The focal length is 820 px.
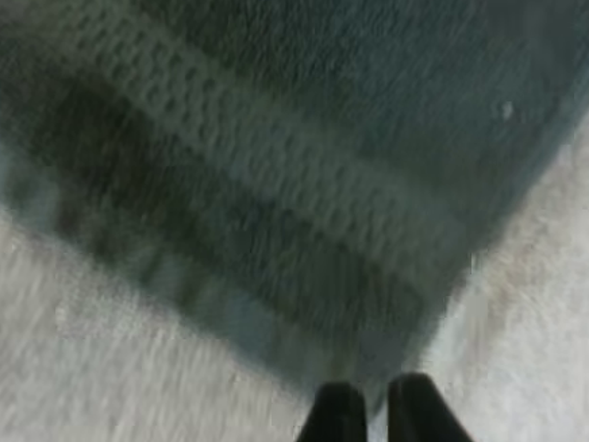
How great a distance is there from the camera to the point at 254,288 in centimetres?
13.3

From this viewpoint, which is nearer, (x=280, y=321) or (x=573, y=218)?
(x=280, y=321)

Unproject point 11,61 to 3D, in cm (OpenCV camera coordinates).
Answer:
(-4.4, -2.5, 13.3)

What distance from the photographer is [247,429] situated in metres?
0.190

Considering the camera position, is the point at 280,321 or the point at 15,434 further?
the point at 15,434

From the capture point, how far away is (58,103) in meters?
0.133

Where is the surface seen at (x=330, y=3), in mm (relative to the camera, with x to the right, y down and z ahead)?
(6, -34, 128)

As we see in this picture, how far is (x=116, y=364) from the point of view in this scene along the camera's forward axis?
192mm

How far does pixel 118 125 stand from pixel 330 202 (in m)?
0.036

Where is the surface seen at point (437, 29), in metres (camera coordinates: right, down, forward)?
(0.022, -0.030, 0.127)

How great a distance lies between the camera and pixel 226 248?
0.133 metres

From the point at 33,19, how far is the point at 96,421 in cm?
10.0

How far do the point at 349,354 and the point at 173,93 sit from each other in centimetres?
5.0

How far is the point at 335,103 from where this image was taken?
0.130 m

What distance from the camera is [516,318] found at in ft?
0.596

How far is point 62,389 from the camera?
0.637ft

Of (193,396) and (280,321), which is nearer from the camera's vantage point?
(280,321)

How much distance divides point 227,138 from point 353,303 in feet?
0.109

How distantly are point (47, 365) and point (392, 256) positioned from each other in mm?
101

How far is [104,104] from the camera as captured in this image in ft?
0.435

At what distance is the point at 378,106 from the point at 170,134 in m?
0.033
